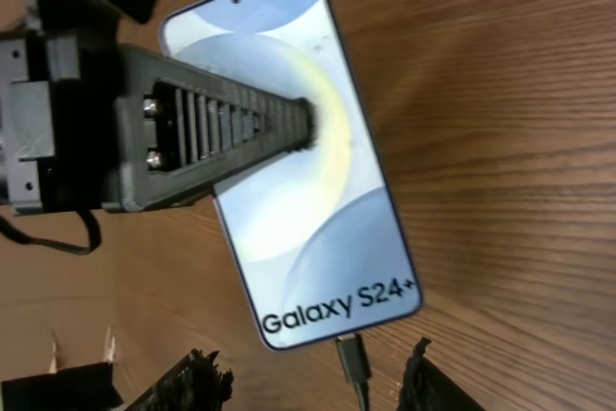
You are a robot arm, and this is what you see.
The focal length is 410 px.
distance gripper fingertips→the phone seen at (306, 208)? 9 centimeters.
